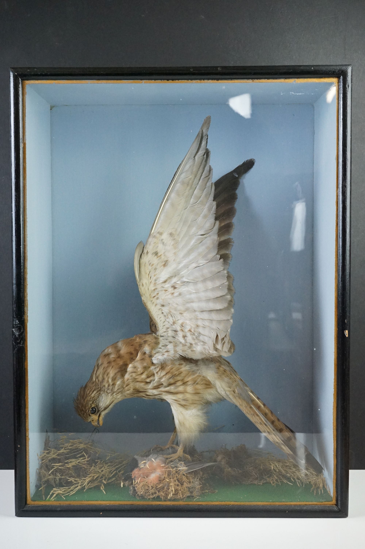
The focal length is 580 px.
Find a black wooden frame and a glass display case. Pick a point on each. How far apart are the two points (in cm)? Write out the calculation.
Black wooden frame: at (340, 305), depth ≈ 64.9 cm
Glass display case: at (183, 291), depth ≈ 64.9 cm
Offset in the image plane ≈ 17.7 cm
Depth offset = 64.9 − 64.9 = 0.0 cm
Distance = √(offset in the image plane² + depth offset²) = √(17.7² + 0.0²) = 17.7 cm
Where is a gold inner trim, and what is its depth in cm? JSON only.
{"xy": [24, 245], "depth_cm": 65.2}
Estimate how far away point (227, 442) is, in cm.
67.3
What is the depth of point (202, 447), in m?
0.67
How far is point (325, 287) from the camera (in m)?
0.66
